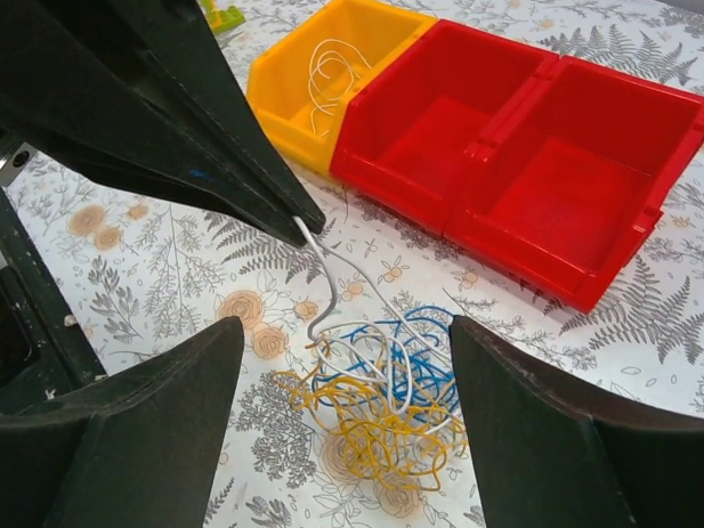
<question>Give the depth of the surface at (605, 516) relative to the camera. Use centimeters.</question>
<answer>Roughly 6.3 centimeters.</answer>
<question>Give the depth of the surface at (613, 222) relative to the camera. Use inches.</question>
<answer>Depth: 14.5 inches.</answer>
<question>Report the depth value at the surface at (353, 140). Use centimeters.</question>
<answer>39.4 centimeters, roughly.</answer>
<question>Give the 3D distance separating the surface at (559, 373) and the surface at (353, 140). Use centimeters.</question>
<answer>It's about 33.0 centimeters.</answer>
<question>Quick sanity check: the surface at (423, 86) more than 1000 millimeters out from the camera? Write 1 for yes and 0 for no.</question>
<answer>0</answer>
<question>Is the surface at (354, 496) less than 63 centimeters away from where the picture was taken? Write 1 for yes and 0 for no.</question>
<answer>1</answer>
